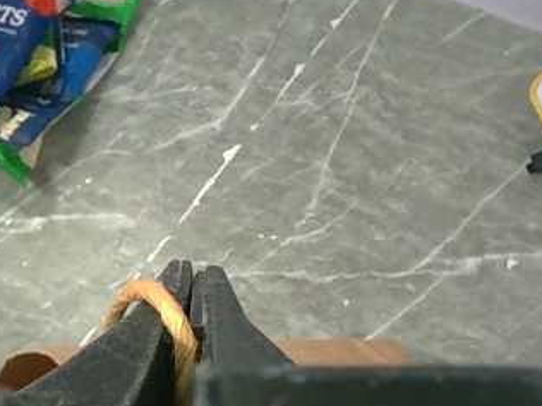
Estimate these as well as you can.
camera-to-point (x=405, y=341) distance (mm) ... 540
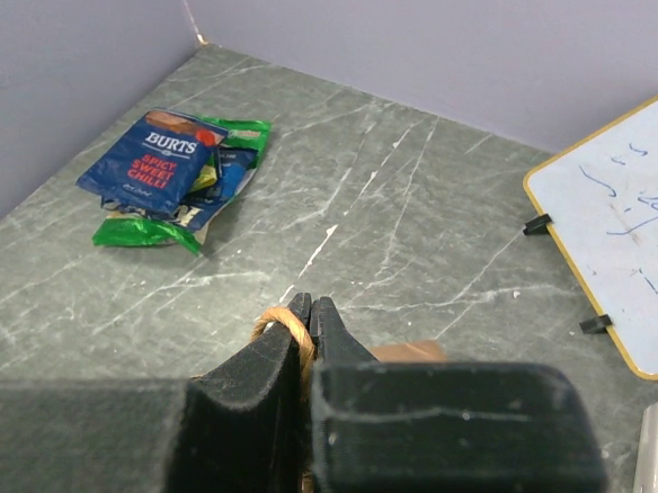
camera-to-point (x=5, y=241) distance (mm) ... 706
